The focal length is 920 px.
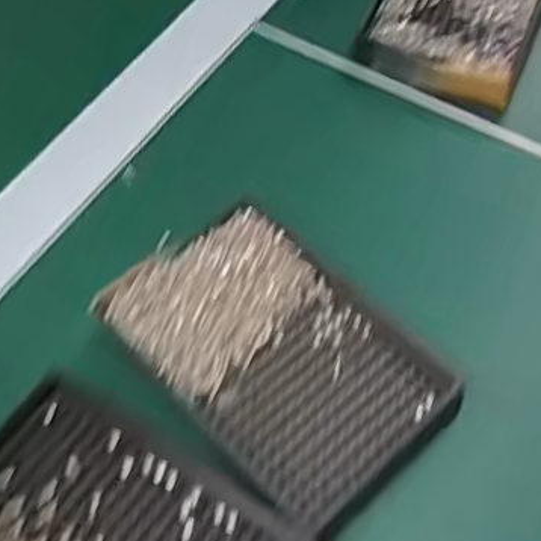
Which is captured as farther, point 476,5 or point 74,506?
point 476,5

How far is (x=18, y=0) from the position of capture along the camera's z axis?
1367 millimetres

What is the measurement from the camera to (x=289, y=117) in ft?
1.672

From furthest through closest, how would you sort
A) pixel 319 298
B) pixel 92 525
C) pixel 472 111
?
pixel 472 111 → pixel 319 298 → pixel 92 525

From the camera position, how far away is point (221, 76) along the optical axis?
1.713 feet

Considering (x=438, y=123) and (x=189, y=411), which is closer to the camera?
(x=189, y=411)

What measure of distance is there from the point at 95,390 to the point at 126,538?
0.206 feet

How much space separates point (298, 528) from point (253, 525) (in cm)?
1.8

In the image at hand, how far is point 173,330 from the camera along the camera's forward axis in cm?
39.9

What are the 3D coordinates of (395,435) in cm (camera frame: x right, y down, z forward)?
(5.1, 6.8, 37.4)

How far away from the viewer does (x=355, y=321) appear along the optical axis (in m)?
0.401

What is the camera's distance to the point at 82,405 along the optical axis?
38.8 cm

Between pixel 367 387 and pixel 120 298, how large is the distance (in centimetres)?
11.6

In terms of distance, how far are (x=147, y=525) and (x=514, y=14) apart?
0.334m

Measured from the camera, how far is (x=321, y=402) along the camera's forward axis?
38.2 cm

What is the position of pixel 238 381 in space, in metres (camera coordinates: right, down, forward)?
(-0.013, 0.047, 0.391)

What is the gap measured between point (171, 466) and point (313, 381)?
0.067 metres

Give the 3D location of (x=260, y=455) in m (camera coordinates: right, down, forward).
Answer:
(-0.004, 0.074, 0.373)

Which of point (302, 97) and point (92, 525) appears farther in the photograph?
point (302, 97)

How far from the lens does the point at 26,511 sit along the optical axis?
0.368m

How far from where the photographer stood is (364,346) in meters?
0.394

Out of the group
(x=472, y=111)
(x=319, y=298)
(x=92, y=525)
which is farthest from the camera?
(x=472, y=111)

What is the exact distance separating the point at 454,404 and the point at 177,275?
5.21 inches
